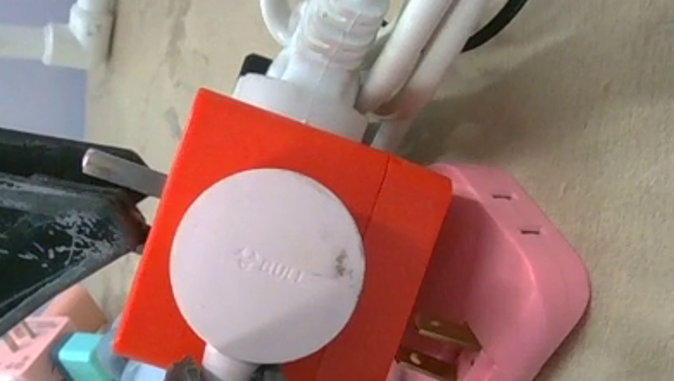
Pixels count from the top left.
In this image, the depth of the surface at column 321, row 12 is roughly 16 cm.
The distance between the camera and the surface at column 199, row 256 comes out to 13 cm.
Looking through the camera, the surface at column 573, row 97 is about 18 cm away.
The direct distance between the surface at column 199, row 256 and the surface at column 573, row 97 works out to 10 cm.
